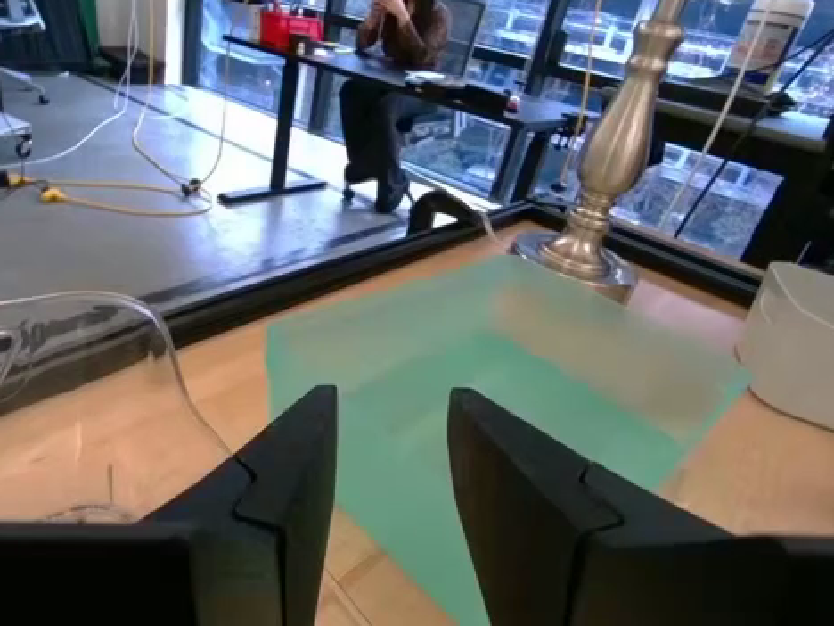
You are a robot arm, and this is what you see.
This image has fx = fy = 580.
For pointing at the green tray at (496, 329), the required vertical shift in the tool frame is down.
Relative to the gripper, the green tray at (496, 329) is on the right.
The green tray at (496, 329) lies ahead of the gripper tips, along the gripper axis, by 0.358 m.
